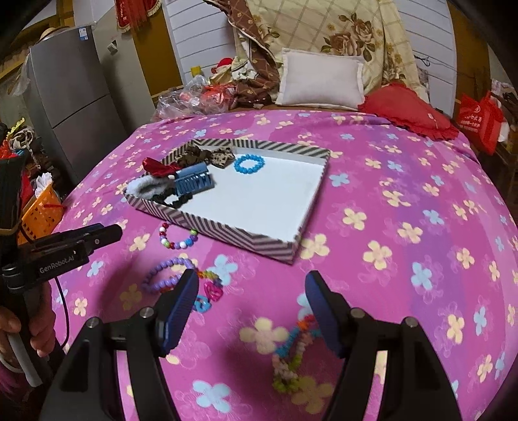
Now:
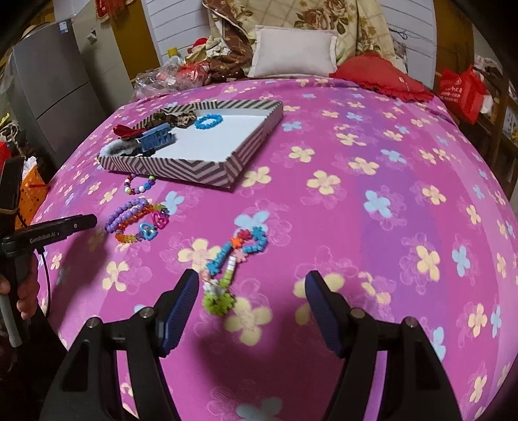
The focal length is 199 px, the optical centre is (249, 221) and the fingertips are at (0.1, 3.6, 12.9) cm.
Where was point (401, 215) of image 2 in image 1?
[439, 286]
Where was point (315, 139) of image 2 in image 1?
[364, 198]
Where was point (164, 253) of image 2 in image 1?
[223, 330]
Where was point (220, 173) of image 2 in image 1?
[286, 250]
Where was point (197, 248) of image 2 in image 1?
[261, 329]
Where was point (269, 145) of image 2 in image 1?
[321, 205]
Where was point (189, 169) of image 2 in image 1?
[247, 239]
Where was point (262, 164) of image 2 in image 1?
[318, 231]
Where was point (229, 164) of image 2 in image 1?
[296, 242]
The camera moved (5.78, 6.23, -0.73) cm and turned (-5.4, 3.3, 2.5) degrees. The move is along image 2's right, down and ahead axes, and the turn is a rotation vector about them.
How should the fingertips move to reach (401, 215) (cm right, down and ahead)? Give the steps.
Match in image 1: (439, 286)
Lens distortion: too large to triangulate
Depth by eye ≈ 17.6 cm
Right of the camera ≈ 17.1 cm
Down from the camera ≈ -0.7 cm
Offset = (right, down, depth) - fingertips = (17.1, -0.7, 17.6) - (0.1, 3.6, 12.9) = (17.0, -4.3, 4.7) cm
Between the fingers? no
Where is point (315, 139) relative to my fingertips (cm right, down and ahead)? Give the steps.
Match in image 1: (364, 198)
Lens distortion: too large to triangulate
Depth by eye ≈ 28.4 cm
Right of the camera ≈ 10.4 cm
Down from the camera ≈ -13.1 cm
Offset = (right, down, depth) - fingertips = (10.4, -13.1, 28.4) - (0.1, 3.6, 12.9) = (10.3, -16.7, 15.5) cm
Between the fingers? no
